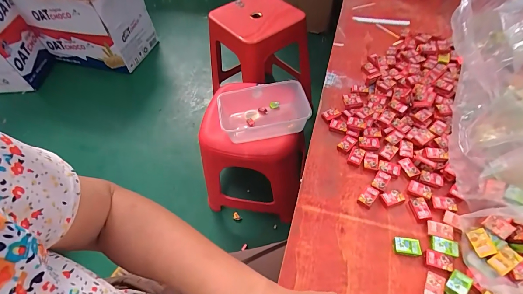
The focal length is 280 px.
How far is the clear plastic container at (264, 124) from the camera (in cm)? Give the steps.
Edge pixels: (219, 120), (309, 102)
Physical size ≈ 26.2 cm
Apparent size = √((309 - 219)² + (120 - 102)²) = 92 px
Depth = focal length · physical size / apparent size = 280 · 26.2 / 92 = 79.7 cm
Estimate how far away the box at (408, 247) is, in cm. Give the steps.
Edge pixels: (394, 245), (421, 248)
Physical size ≈ 2.9 cm
Apparent size = √((421 - 394)² + (248 - 245)²) = 27 px
Depth = focal length · physical size / apparent size = 280 · 2.9 / 27 = 30.1 cm
